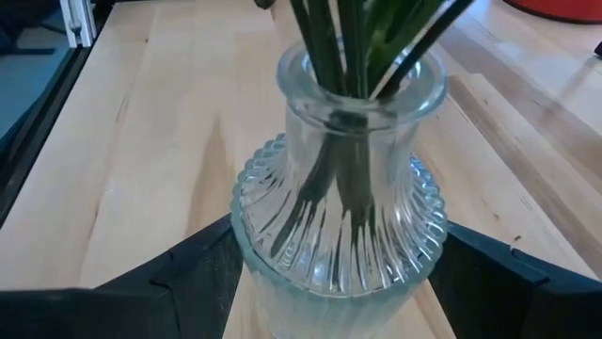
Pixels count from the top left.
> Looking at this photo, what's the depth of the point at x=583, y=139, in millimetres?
224
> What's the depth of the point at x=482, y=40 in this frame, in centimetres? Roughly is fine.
31
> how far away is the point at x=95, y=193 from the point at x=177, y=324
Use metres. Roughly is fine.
0.16
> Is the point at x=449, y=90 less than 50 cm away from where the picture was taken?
Yes.
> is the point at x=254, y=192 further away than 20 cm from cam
No.
